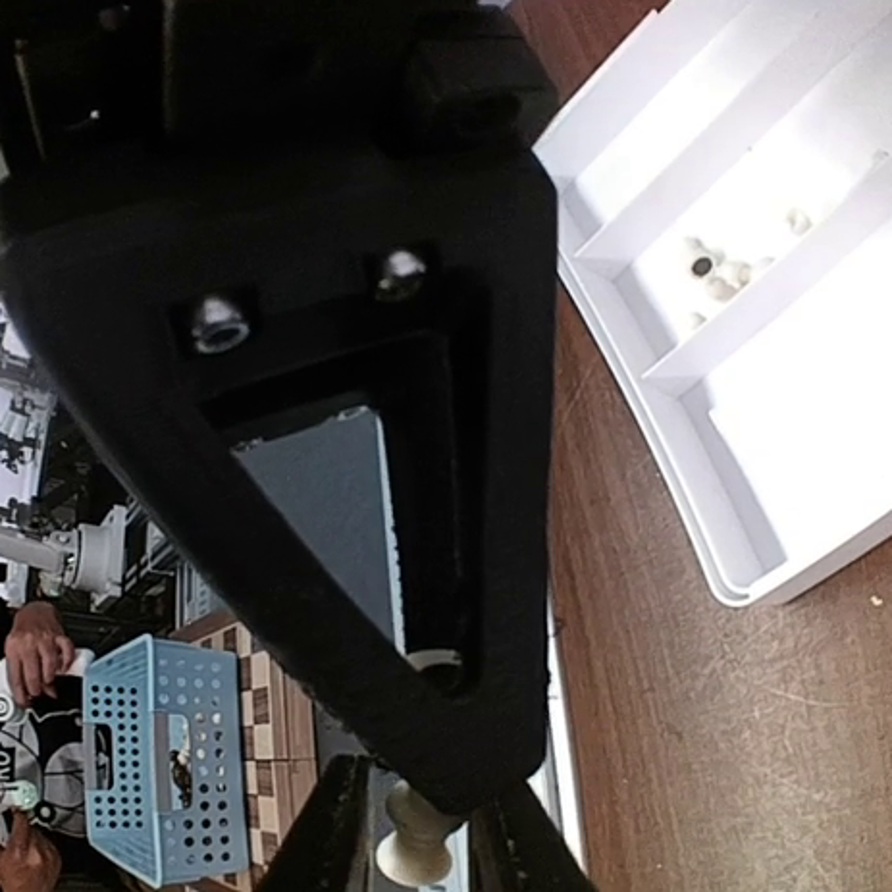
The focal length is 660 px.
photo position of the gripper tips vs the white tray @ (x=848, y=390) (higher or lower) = Lower.
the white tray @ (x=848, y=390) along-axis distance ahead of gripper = 141 millimeters.
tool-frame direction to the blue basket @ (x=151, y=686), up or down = Down.
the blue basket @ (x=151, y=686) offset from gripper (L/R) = 205 millimeters left.
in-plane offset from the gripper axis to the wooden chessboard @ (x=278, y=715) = 101 millimeters left / 287 millimeters down.
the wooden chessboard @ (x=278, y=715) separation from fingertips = 404 millimeters.
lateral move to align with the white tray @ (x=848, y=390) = 168 millimeters right.
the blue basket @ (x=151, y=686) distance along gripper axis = 277 millimeters.
